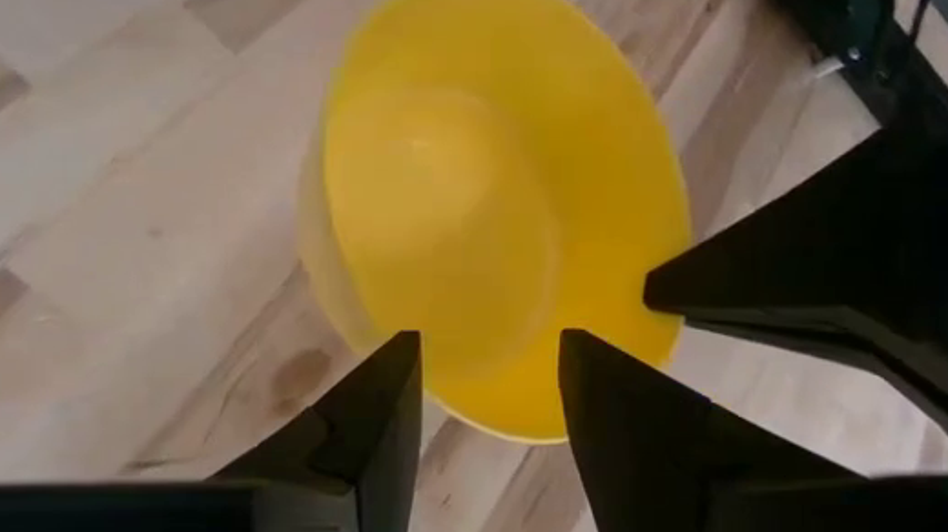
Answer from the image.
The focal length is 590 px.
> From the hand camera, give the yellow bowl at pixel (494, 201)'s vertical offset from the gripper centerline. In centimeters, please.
up: 0.5 cm
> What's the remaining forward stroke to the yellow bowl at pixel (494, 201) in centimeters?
approximately 8.7 cm
